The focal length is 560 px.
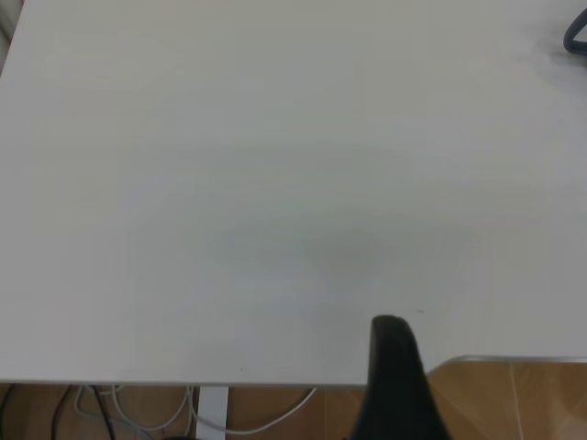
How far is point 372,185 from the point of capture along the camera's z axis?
52.4cm

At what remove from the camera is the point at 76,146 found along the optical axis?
0.547 m

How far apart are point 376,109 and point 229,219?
18.5 centimetres

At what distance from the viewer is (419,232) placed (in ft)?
1.648

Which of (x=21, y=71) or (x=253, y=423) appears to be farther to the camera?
(x=253, y=423)

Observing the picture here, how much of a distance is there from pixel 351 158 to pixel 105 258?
24.3 centimetres

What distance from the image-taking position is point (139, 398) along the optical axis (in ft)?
4.161

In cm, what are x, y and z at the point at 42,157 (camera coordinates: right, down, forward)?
(-24.6, -6.7, 54.3)

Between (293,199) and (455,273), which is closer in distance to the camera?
(455,273)

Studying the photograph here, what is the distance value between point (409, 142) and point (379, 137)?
0.029 metres

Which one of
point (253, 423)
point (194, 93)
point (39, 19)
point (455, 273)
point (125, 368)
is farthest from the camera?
point (253, 423)

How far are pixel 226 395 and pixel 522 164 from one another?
0.925 m

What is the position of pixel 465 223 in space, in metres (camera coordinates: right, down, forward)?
(0.149, -0.003, 0.505)

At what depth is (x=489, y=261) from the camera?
490mm

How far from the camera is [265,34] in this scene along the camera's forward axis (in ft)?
1.982

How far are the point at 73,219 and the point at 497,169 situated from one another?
15.46 inches

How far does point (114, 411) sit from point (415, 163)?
1006 millimetres

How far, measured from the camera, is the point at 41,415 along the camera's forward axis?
1254 mm

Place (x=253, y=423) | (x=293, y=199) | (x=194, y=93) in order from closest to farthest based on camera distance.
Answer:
1. (x=293, y=199)
2. (x=194, y=93)
3. (x=253, y=423)

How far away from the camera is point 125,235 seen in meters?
0.506

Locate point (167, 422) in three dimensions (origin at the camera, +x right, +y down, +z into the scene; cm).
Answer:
(-29.1, 43.1, 124.6)

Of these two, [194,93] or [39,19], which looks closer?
[194,93]

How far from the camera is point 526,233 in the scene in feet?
1.640
